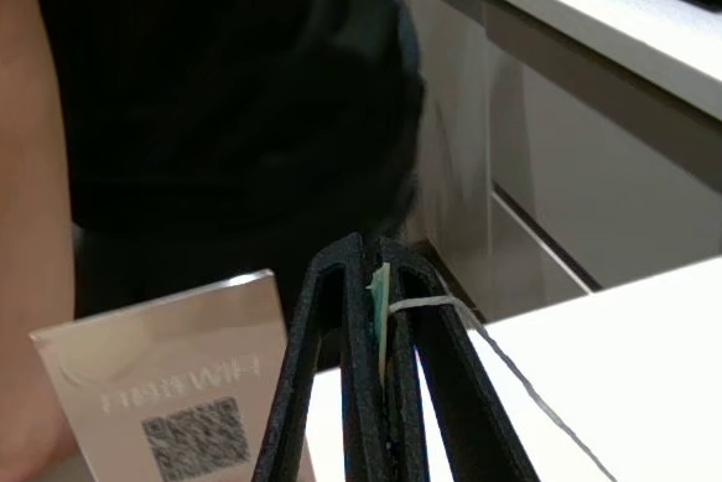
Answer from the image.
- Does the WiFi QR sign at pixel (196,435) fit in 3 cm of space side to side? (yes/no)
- No.
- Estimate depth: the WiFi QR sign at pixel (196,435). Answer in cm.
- 38.0 cm.
